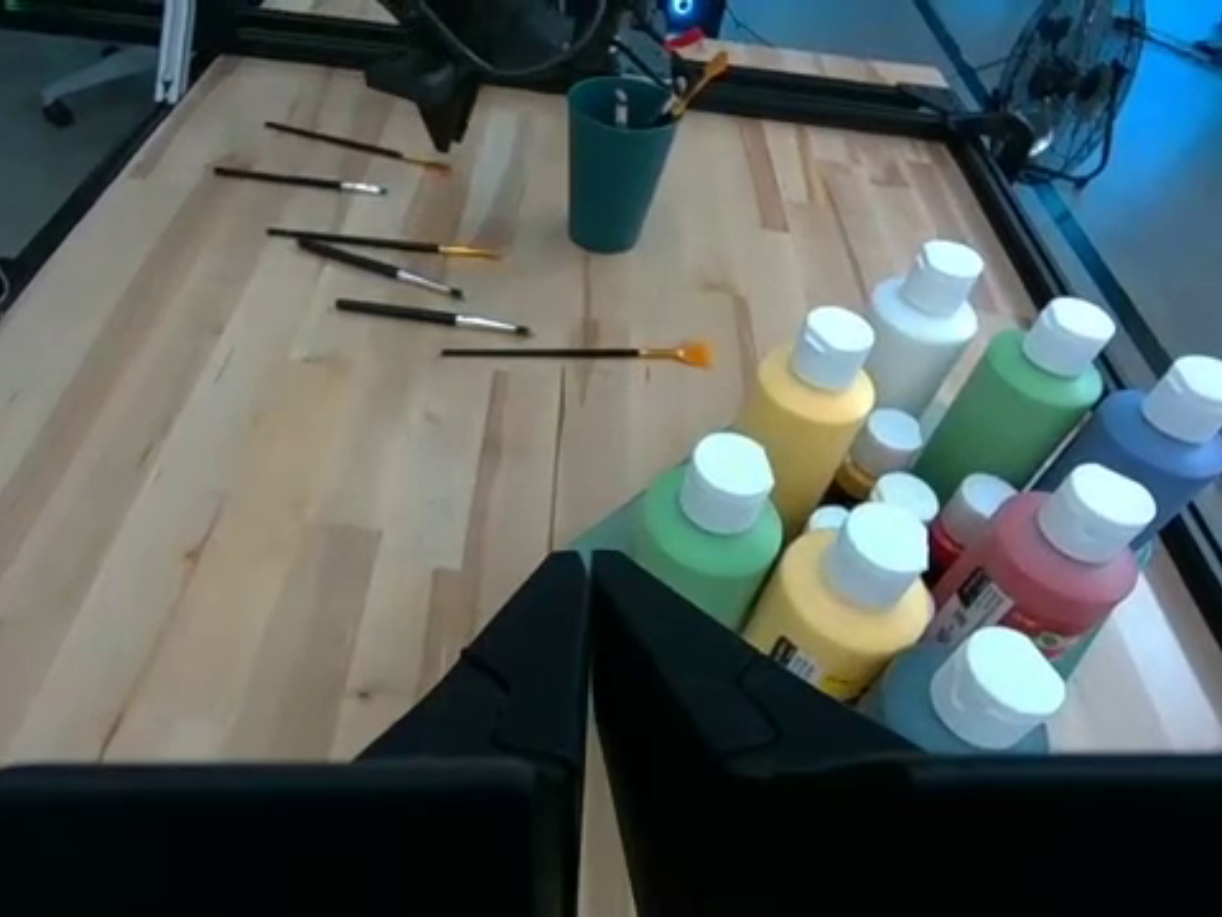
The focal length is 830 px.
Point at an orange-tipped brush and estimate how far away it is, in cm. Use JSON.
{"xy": [691, 355], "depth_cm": 55.6}
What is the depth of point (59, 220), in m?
0.595
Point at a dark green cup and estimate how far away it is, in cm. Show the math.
Location: (617, 154)
Endpoints: (571, 165), (663, 165)
Span in the image = 663 − 571 = 92 px
Real span ≈ 6.4 cm
Distance = focal length × real span / span in the image = 830 × 6.4 / 92 = 57.7 cm
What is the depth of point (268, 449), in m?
0.469
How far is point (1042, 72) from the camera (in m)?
2.360
